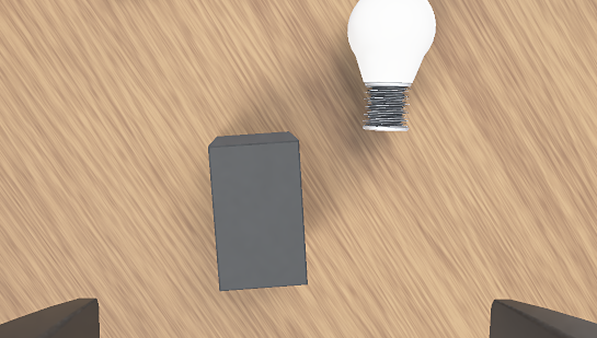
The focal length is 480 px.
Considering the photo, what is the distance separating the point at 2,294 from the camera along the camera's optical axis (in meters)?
0.283

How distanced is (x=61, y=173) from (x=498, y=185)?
26.6 centimetres

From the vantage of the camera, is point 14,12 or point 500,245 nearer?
point 14,12

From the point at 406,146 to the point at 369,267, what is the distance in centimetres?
7.9

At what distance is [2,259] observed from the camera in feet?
0.919

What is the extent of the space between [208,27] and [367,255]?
169 mm

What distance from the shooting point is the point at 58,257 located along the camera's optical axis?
0.929ft

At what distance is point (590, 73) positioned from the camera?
0.982 ft

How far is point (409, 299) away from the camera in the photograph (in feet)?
1.015

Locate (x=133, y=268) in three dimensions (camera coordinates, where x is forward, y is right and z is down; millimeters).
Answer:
(289, -102, 61)

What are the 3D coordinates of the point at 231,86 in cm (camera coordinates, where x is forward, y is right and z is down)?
(27.9, -4.0, -4.9)

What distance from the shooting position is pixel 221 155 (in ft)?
0.731

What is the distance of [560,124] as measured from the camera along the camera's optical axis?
0.302 metres

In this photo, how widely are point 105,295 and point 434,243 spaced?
0.206m

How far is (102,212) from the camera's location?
28.2 centimetres

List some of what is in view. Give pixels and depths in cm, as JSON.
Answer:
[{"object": "bulb", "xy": [390, 49], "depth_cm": 24.3}, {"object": "box", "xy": [257, 210], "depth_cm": 22.8}]
